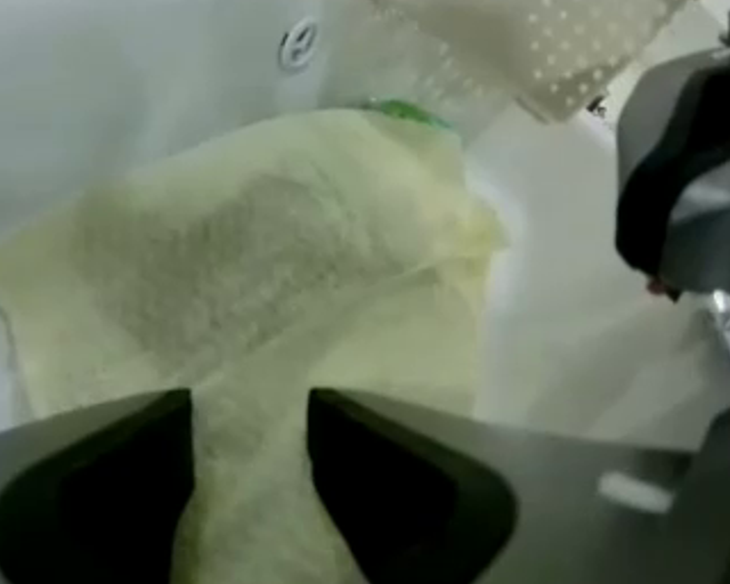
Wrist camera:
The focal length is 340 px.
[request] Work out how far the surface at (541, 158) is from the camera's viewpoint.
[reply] 325 mm
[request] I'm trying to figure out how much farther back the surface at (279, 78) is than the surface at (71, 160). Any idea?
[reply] 70 mm
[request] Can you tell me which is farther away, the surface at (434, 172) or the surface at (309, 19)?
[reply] The surface at (434, 172)
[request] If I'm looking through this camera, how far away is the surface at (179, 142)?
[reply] 112 mm
